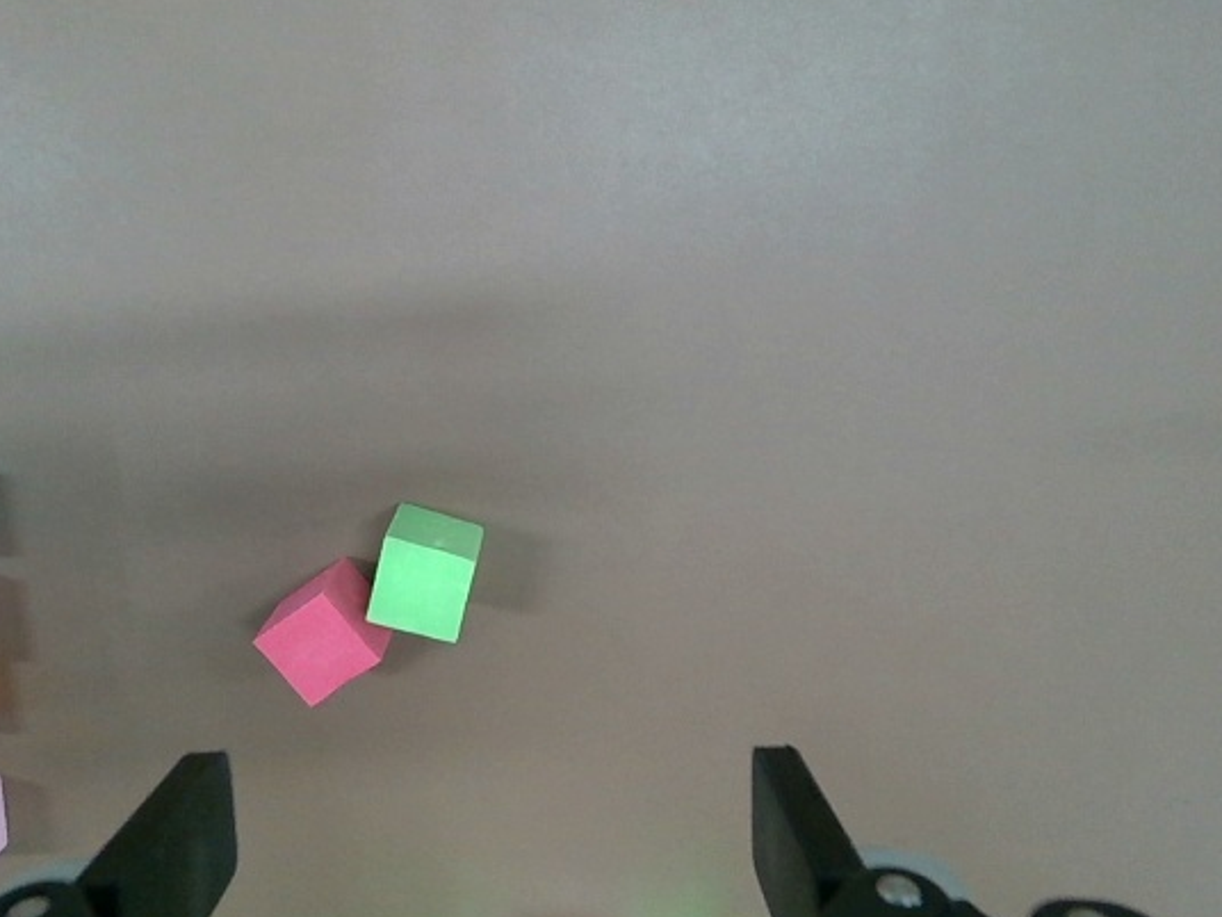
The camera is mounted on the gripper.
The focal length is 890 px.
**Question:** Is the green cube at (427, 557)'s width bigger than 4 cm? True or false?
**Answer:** true

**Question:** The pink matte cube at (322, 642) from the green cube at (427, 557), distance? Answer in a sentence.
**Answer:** The distance is about 9.1 cm.

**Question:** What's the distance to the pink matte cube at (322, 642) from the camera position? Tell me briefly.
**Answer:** Close to 56.2 cm.

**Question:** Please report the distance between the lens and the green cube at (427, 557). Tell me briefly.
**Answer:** Roughly 54.5 cm.

